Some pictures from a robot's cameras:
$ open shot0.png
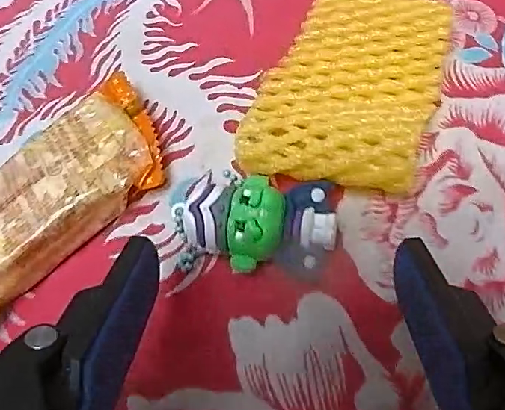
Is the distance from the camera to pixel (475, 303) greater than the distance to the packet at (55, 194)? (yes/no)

No

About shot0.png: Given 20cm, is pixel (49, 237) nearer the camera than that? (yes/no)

Yes

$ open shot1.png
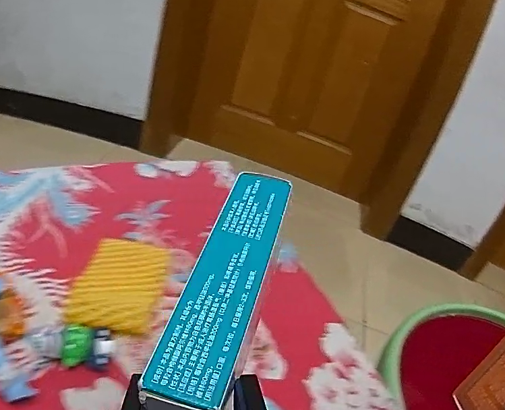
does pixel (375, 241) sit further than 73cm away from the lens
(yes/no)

Yes

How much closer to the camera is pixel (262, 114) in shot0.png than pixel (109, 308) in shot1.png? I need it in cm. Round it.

10cm

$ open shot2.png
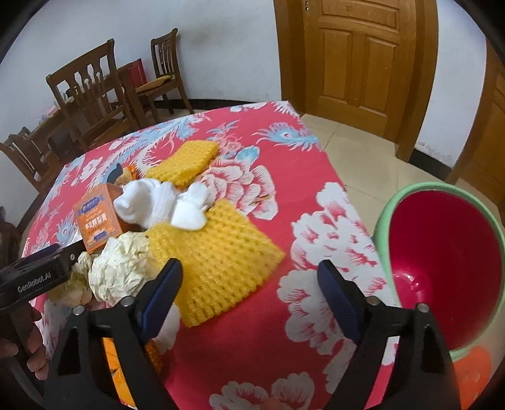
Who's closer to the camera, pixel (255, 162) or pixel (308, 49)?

Pixel (255, 162)

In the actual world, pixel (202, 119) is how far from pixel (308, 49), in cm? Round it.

128cm

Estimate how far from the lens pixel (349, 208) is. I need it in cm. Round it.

16cm

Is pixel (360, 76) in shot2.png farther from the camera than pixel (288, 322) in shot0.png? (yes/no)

Yes

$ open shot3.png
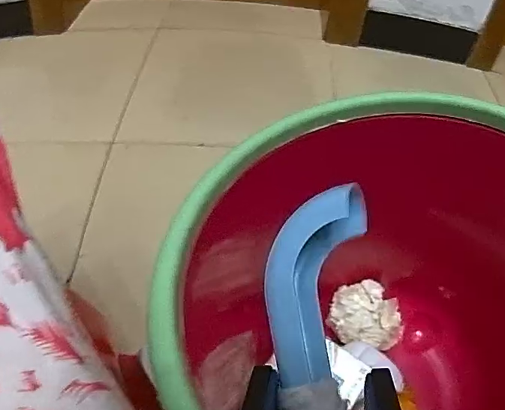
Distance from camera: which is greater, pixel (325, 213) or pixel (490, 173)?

Pixel (490, 173)

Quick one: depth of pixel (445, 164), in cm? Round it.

27cm

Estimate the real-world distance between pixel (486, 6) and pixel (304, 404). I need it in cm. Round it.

137cm

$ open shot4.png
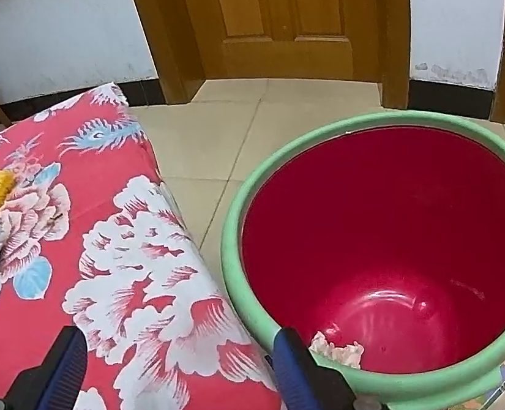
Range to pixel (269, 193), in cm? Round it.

32cm

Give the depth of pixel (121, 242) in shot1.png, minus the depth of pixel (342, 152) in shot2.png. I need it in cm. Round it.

-78cm

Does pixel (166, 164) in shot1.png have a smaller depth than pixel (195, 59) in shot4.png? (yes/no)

Yes

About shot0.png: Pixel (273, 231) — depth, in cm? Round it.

13cm

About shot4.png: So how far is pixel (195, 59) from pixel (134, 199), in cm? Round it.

146cm

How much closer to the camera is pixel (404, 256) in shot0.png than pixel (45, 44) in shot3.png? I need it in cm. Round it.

114cm

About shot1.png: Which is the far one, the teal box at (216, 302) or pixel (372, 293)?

Pixel (372, 293)

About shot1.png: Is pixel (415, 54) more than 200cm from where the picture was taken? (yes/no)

No

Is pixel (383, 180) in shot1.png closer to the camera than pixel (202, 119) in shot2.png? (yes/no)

No

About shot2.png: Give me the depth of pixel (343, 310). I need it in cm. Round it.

7cm

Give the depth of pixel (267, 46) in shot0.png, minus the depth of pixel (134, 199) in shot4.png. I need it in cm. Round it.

-9cm

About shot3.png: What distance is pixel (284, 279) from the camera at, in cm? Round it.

12cm

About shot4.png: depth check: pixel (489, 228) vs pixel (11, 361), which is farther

Pixel (489, 228)

